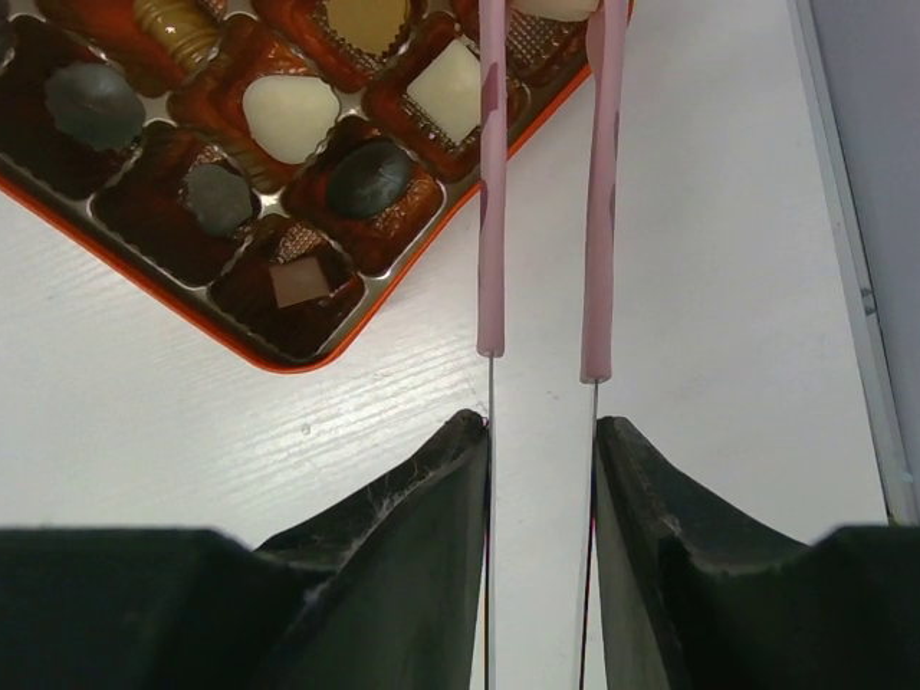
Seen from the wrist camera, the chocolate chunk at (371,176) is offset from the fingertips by 6cm to the left.
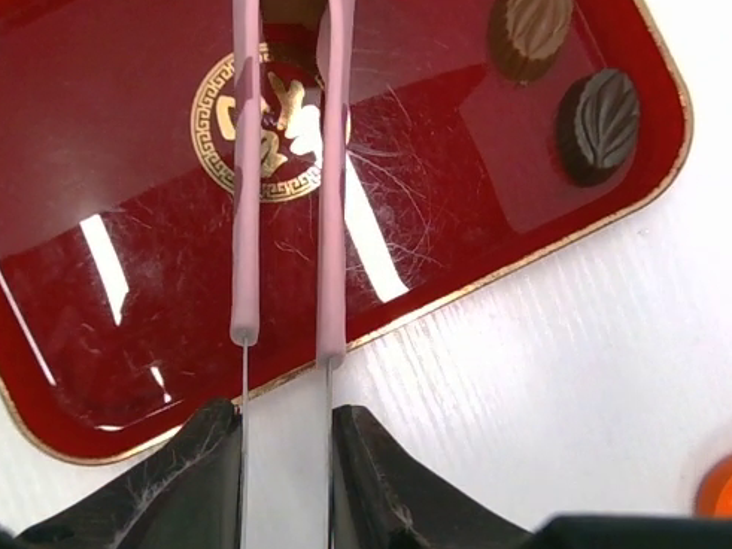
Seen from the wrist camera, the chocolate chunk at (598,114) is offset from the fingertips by 10cm to the right.
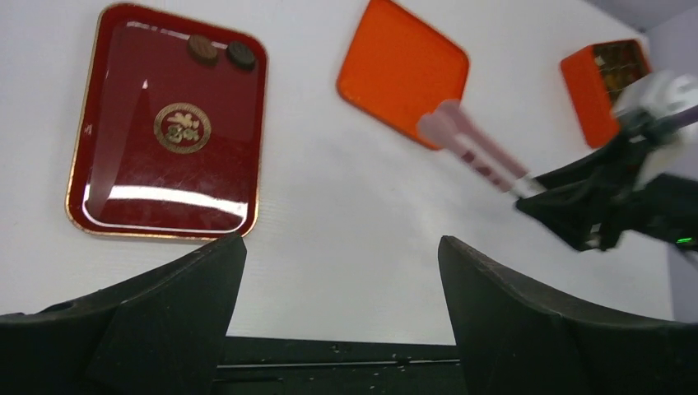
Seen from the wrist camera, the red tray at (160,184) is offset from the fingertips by 19cm to the left.
